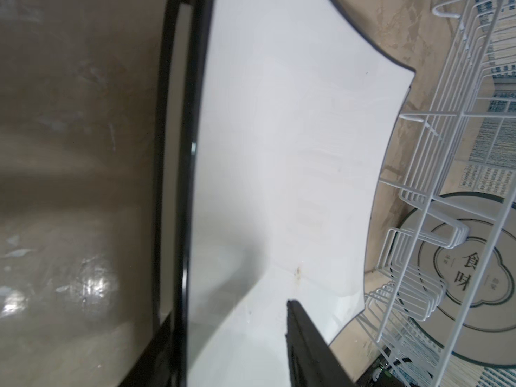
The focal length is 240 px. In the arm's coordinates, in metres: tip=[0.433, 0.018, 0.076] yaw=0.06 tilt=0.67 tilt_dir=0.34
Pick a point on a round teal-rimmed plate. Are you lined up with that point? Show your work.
Round teal-rimmed plate: at (492, 342)
Where the gripper would land if it went straight down: (175, 247)
Gap right in the picture ~ 0.329 m
Gap up in the picture ~ -0.182 m
Picture right, in the arm's axes = (cos(yaw), sin(yaw)) = (cos(0.06), sin(0.06)) = (0.998, 0.060)
Picture up, in the arm's axes = (-sin(yaw), cos(yaw)) = (-0.060, 0.998)
Move = gap right * picture right + gap up * picture up = 0.329 * (0.998, 0.060) + (-0.182) * (-0.060, 0.998) = (0.339, -0.162) m
New position = tip + move = (0.433, 0.018) + (0.339, -0.162) = (0.772, -0.144) m
Length of the move = sqrt(0.339**2 + (-0.162)**2) = 0.376 m
Lined up (within 0.02 m)? 0.376 >= 0.02, so no
